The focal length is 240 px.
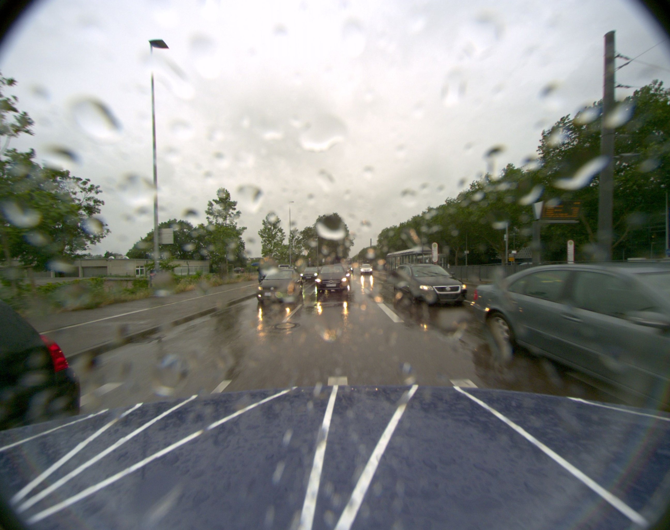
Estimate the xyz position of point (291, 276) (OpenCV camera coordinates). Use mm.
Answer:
(-2251, 440, 11878)

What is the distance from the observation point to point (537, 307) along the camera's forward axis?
353 cm

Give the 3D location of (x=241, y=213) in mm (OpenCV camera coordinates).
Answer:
(-8391, -4735, 20826)

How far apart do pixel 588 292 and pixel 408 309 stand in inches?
230

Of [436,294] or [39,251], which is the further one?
[39,251]

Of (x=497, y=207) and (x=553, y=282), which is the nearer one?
(x=553, y=282)

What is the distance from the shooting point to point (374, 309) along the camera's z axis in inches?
341

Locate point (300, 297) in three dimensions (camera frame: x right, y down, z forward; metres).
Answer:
(-1.86, 1.57, 12.22)

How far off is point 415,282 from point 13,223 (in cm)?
1295

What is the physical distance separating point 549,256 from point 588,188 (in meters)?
30.2

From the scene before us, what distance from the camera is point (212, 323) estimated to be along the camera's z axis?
23.1 ft

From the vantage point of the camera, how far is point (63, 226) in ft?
26.8

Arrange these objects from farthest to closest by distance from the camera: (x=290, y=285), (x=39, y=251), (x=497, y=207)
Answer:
(x=497, y=207), (x=39, y=251), (x=290, y=285)

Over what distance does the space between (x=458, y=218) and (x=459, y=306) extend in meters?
44.7

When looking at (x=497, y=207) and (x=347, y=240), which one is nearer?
(x=497, y=207)

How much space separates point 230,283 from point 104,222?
2812cm

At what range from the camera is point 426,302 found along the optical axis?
7847 mm

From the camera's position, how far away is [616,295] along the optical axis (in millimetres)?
2424

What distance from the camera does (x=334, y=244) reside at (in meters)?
71.4

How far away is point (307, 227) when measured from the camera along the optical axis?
73862mm

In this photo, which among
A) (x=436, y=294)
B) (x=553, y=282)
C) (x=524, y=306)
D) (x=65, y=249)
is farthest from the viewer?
(x=65, y=249)

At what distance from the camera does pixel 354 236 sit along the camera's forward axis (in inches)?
3049

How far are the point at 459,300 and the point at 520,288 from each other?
401cm
